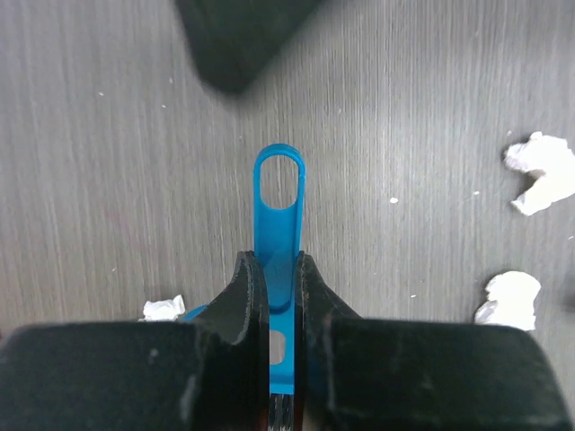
What's the z-distance of the surface at (4,183) from the camera, in cm?
~32.0 centimetres.
How far is the surface at (387,268) from where the picture was taken, in cm?
~28.6 centimetres.
I'd like the distance from the camera to the surface at (181,111). In cm, please.
~29.1 centimetres.
